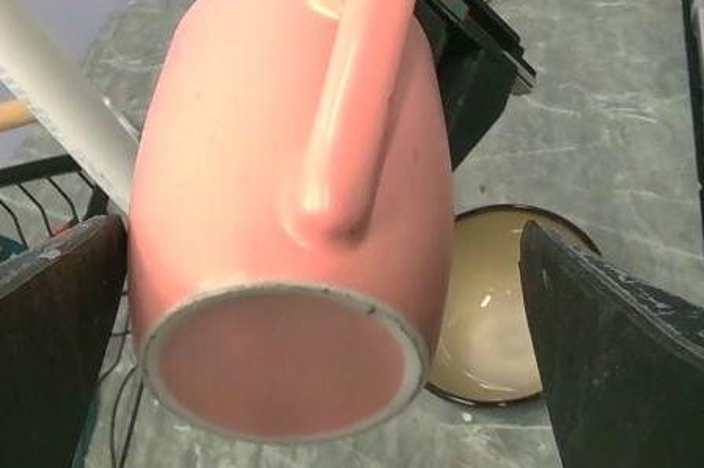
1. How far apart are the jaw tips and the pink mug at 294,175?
Roughly 2.4 cm.
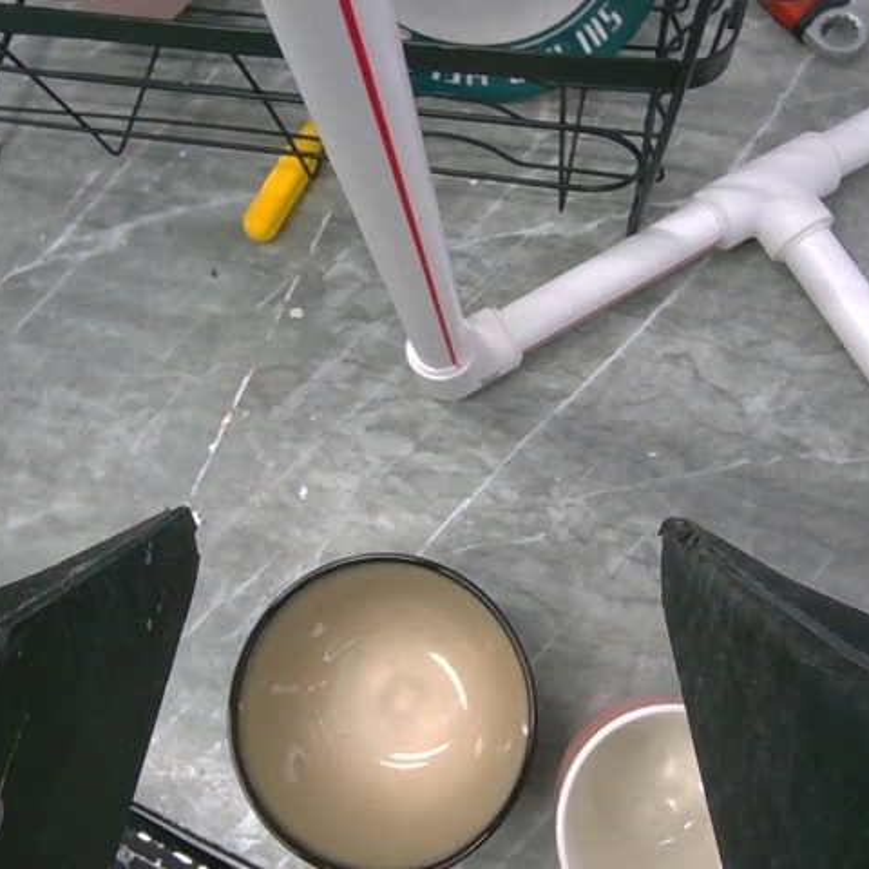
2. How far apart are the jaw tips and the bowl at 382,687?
Roughly 24.0 cm.
